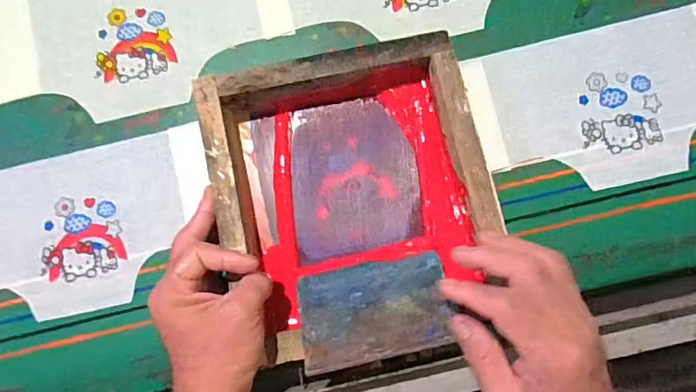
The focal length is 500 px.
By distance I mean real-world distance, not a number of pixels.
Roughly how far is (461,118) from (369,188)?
0.107 meters

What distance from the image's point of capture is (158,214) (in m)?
0.472

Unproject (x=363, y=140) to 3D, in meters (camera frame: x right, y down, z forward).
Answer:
(0.015, -0.053, 0.477)

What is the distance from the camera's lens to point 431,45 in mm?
443

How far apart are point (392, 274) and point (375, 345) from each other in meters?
0.069

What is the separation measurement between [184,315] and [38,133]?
0.853 ft

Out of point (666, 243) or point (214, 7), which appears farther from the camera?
point (214, 7)

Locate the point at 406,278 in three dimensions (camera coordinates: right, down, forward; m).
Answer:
(0.049, 0.069, 0.416)

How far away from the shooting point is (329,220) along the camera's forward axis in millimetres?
466

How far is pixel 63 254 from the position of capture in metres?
0.468

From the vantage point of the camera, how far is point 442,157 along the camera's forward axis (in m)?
0.463

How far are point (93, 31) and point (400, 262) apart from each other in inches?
15.10

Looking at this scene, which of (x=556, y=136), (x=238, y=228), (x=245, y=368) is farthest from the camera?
(x=556, y=136)

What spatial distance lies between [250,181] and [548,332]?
28.6cm

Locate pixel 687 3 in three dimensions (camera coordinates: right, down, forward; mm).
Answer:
(335, -190, 489)

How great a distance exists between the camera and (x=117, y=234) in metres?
0.470

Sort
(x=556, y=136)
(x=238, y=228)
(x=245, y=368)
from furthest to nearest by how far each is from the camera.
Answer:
(x=556, y=136), (x=238, y=228), (x=245, y=368)

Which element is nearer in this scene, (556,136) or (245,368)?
(245,368)

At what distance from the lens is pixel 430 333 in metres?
0.373

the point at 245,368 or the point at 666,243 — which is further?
the point at 666,243

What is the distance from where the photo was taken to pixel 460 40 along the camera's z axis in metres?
0.484

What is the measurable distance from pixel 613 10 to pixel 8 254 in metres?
0.627

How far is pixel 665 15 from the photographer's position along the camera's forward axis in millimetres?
485
